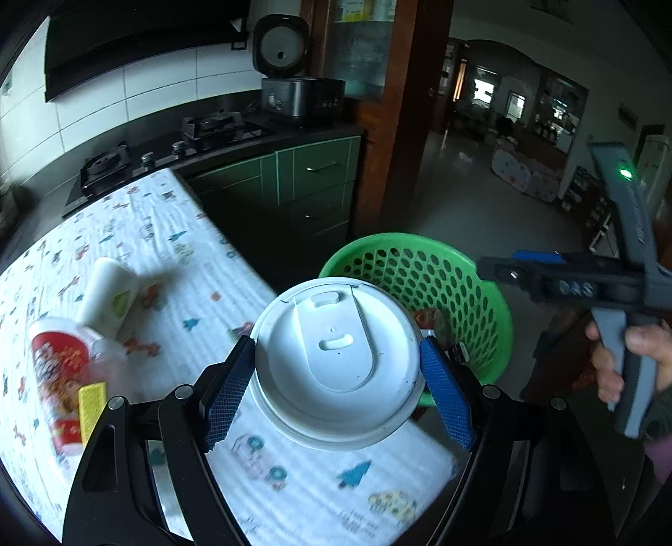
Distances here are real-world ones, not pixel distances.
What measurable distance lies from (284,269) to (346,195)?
43.2 cm

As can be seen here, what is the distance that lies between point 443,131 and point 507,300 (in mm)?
3976

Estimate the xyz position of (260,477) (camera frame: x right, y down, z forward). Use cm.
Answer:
(-6.1, 16.1, 14.9)

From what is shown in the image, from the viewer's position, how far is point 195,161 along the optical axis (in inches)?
23.68

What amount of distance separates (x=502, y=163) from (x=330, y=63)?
311.8cm

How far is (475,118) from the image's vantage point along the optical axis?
4129mm

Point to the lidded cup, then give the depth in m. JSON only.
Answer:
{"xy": [336, 361], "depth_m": 0.111}

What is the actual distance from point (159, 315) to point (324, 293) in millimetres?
230

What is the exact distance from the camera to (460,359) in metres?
0.36

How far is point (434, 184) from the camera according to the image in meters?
2.38

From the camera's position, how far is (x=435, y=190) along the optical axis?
2.27 m

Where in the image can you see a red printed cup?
(59, 378)

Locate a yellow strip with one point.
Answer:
[91, 405]

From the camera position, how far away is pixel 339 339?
0.12 metres

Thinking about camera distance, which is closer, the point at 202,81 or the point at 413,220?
the point at 202,81

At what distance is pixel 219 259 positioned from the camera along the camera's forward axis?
31.3 cm

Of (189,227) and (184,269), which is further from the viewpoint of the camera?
(189,227)

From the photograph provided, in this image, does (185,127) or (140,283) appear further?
(185,127)

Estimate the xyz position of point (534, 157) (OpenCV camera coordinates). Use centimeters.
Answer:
(325.2, -189.9, 307.6)

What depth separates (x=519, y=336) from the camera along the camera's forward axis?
3.899 feet
